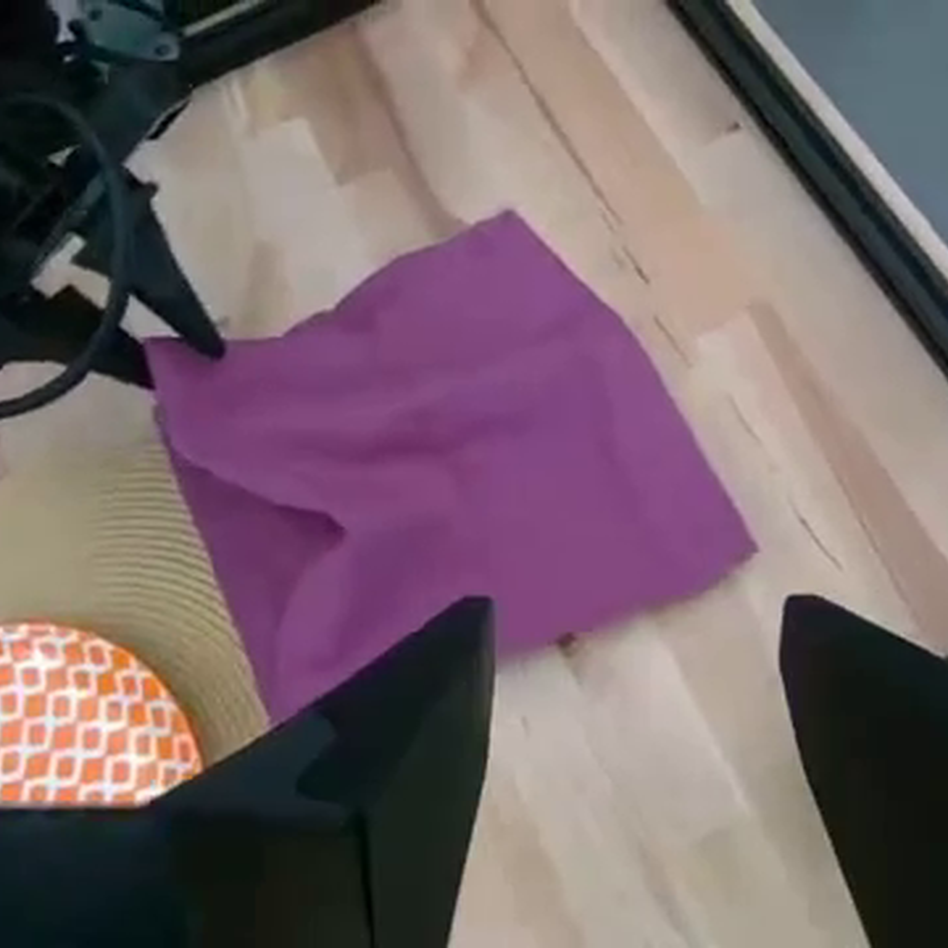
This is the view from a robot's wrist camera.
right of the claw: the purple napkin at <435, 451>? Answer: no
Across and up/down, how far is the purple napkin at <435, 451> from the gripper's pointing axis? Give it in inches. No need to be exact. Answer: Move the gripper 3 in left and 3 in down.
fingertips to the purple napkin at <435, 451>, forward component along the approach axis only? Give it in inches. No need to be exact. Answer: The purple napkin at <435, 451>: 13 in.
